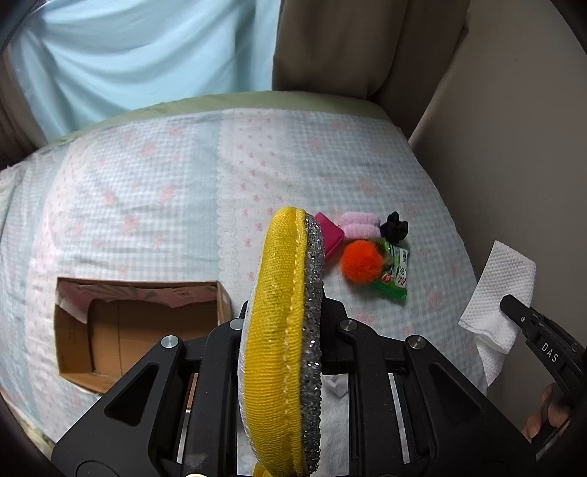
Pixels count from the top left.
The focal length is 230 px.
Pixel (474, 123) is at a depth of 18 in.
Pixel (349, 237) sits 15 in from the camera.
Pixel (215, 121) sits 21 in from the camera.
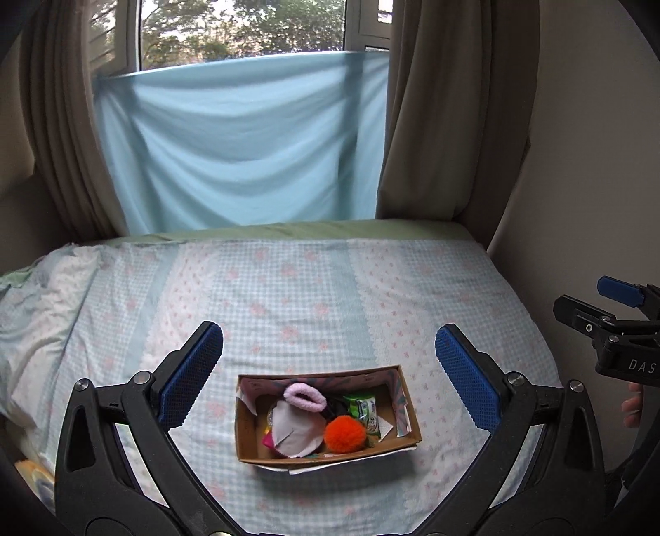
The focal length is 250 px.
Pixel (142, 320) is at a depth of 22 in.
Pixel (320, 376) sits 17 in from the camera.
Pixel (261, 364) sits 21 in from the camera.
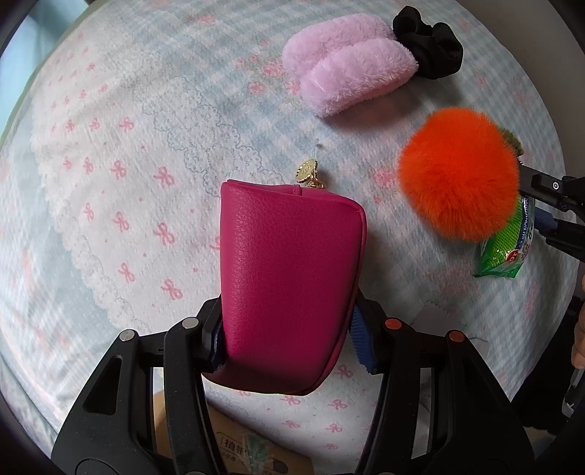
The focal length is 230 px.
Pixel (362, 131) is at a depth of 6 in.
Pixel (292, 138) sits 6 in from the camera.
Pixel (190, 177) sits 5 in from the camera.
